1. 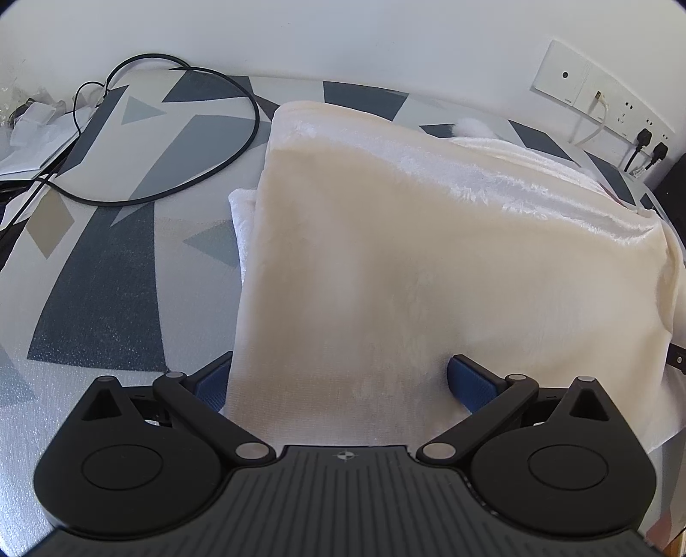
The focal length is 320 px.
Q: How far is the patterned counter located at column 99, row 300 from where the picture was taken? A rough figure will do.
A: 16 cm
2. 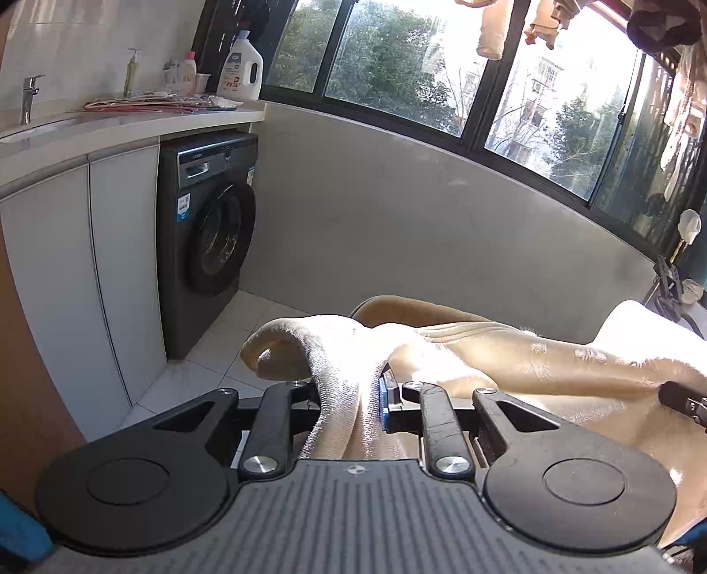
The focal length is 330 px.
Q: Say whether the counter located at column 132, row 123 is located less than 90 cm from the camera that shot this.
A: yes
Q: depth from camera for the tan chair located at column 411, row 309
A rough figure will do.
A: 49 cm
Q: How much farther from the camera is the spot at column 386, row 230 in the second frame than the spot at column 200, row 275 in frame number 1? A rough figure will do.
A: 136 cm
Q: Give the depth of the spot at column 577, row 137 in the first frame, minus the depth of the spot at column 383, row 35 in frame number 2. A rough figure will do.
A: -81 cm
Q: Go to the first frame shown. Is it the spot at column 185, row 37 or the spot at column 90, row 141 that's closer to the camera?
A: the spot at column 90, row 141
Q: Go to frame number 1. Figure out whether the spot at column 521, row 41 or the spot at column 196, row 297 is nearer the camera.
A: the spot at column 196, row 297
